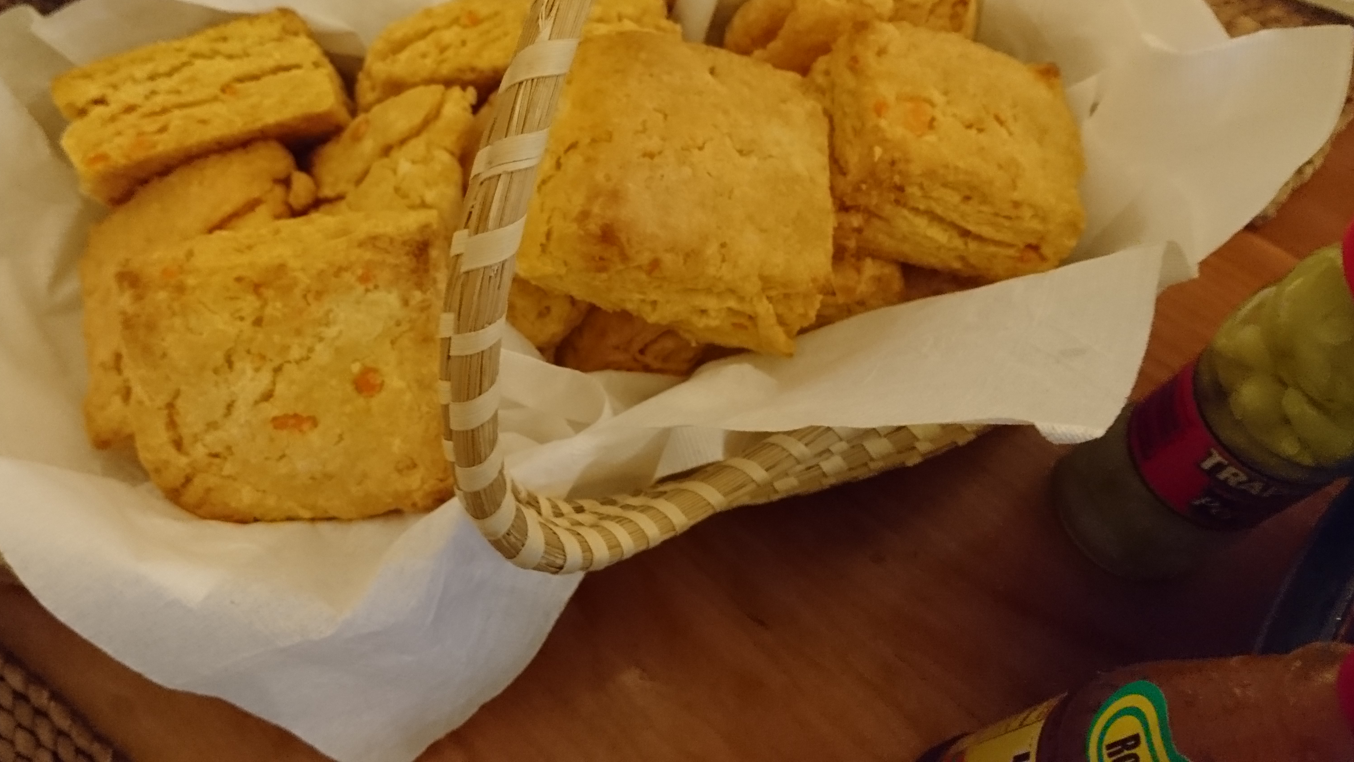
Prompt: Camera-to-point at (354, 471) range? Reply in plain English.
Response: I'd say 27 centimetres.

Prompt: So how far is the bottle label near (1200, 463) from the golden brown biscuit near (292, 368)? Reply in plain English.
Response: ~21 centimetres

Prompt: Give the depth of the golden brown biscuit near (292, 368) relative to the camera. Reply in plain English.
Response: Its depth is about 28 centimetres.

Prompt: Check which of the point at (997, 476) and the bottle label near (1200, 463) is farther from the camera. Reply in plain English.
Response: The point at (997, 476).

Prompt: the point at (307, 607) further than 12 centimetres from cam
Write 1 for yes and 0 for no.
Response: 1

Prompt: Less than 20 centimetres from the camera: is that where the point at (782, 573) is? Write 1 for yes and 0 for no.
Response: 0

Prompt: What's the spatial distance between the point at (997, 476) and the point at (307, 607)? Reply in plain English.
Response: They're about 18 centimetres apart.

